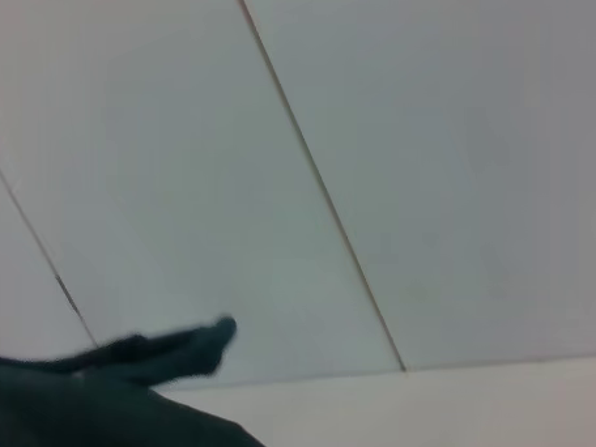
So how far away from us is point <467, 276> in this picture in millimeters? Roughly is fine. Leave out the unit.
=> 509
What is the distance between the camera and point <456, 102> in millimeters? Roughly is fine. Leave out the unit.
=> 467
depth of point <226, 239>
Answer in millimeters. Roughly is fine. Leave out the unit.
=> 633
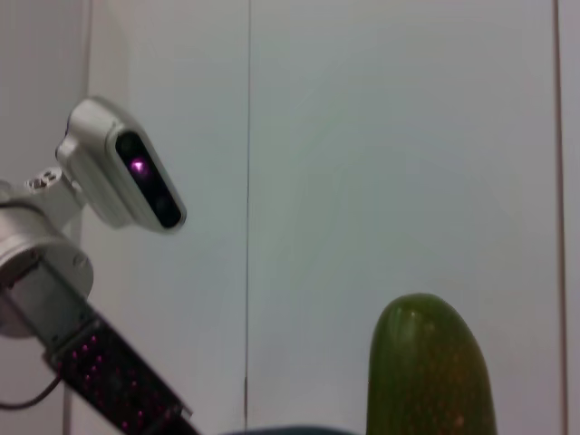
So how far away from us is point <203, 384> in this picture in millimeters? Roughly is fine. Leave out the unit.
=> 701
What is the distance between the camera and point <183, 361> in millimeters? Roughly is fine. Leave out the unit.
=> 752
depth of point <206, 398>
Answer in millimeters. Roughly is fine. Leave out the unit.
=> 692
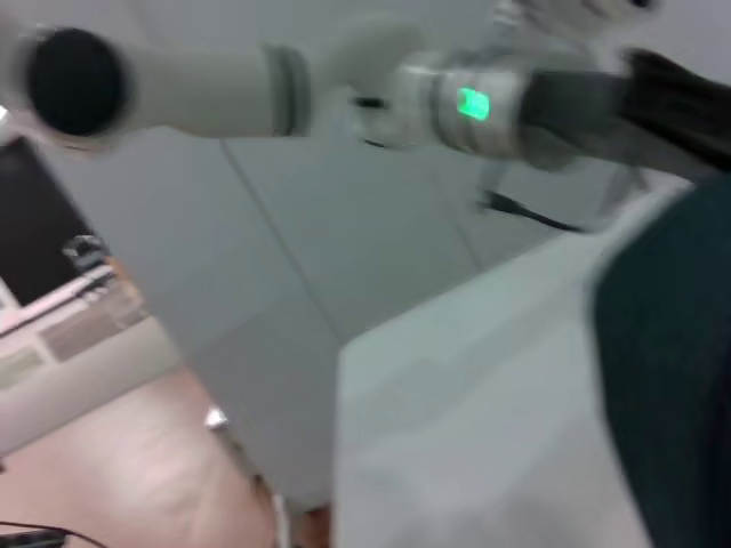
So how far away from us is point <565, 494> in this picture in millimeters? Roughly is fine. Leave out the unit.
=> 364
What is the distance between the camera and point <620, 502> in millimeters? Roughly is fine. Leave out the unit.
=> 342
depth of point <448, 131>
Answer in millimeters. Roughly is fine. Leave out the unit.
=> 398
